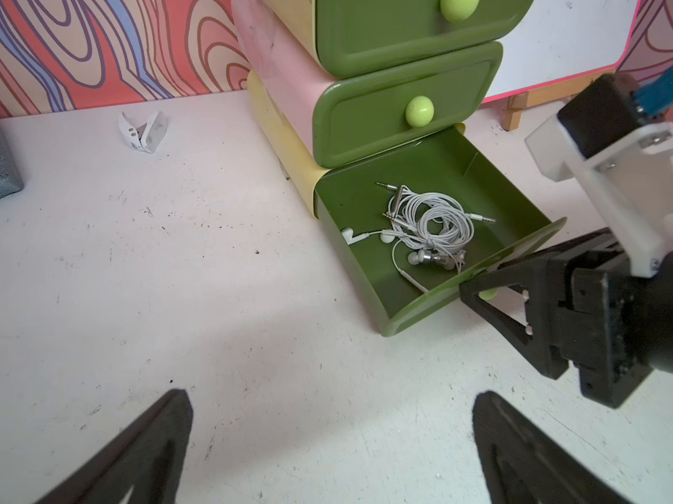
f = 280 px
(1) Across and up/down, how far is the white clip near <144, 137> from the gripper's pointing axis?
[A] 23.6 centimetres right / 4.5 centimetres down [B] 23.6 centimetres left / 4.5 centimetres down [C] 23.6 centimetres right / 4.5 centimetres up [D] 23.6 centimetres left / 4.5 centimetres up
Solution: D
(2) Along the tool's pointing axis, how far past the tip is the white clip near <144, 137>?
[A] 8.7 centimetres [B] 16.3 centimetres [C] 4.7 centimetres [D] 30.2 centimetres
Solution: D
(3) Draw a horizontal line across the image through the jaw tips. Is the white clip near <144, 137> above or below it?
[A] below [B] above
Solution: B
